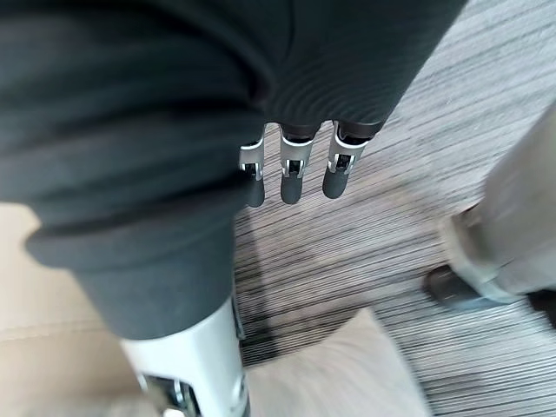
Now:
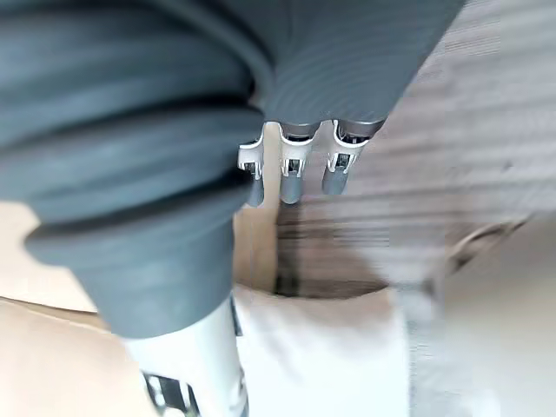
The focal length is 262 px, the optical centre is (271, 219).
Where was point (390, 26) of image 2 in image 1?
on the gripper
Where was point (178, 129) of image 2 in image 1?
on the gripper
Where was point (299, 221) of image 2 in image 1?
[274, 316]
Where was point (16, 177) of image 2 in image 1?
on the gripper
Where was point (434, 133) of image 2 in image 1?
[405, 159]
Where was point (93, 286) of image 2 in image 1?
on the gripper
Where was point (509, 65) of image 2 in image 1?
[459, 66]
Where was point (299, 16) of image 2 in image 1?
on the gripper
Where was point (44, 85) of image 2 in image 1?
on the gripper
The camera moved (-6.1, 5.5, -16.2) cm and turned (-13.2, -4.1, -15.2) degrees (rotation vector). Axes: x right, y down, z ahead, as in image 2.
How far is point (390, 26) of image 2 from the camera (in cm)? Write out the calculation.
In image 1: it moves with the camera, so can't triangulate
Estimated depth ≈ 6.1 cm
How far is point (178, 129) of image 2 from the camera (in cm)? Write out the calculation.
In image 1: it moves with the camera, so can't triangulate
Estimated depth ≈ 4.8 cm
